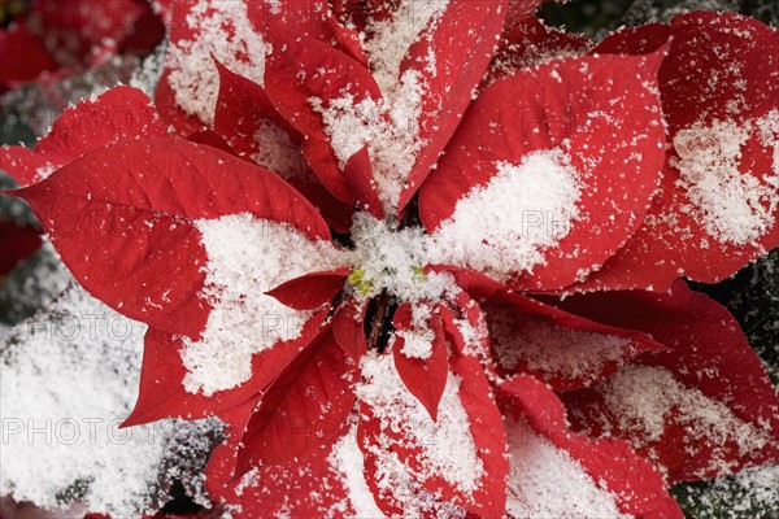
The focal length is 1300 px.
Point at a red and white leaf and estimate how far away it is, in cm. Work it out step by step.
Pixel: (159, 222)
Opposite edges: (47, 230), (314, 209)
Span in the image = √((314 - 47)² + (230 - 209)²) = 268 px
Physical span ≈ 6.6 cm
Depth = focal length · physical span / span in the image = 1300 · 6.6 / 268 = 32.0 cm
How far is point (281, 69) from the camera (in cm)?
32.5
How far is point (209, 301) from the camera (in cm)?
32.8
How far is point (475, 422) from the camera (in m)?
0.320
